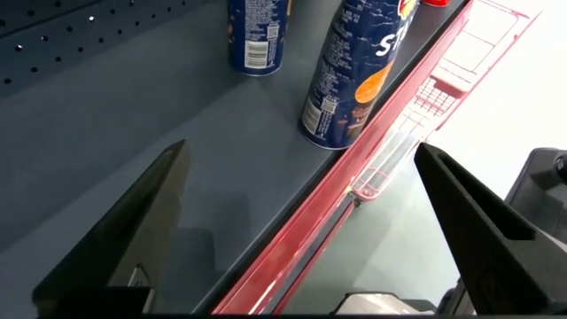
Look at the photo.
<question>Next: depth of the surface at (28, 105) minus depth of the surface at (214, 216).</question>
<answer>44 millimetres</answer>
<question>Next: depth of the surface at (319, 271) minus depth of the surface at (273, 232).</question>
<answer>892 millimetres</answer>
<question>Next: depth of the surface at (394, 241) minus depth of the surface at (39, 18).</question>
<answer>998 millimetres</answer>
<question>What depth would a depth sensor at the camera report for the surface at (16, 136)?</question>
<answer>266 millimetres</answer>
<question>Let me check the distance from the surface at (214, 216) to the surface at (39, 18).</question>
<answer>258 millimetres</answer>
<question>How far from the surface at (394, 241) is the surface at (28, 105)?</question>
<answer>1298 millimetres</answer>
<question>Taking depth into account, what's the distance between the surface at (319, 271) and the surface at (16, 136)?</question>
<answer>1050 millimetres</answer>
